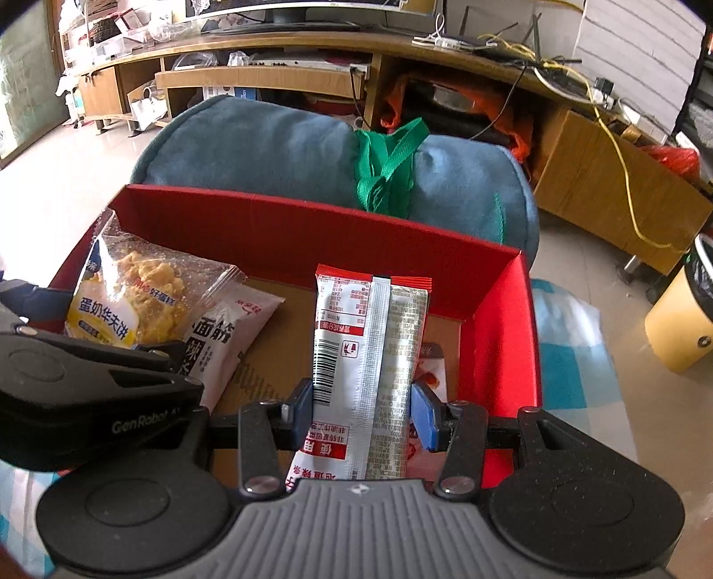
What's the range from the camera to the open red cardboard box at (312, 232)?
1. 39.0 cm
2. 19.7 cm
2
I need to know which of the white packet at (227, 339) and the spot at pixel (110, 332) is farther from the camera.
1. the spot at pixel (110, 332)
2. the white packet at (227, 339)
2
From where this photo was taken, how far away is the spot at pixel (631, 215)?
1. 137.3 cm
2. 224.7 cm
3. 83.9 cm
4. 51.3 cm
4
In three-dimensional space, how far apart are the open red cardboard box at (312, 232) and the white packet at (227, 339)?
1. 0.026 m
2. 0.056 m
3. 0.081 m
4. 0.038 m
3
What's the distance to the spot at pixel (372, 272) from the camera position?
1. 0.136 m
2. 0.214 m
2
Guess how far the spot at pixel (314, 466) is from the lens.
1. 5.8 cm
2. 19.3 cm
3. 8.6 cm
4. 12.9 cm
4
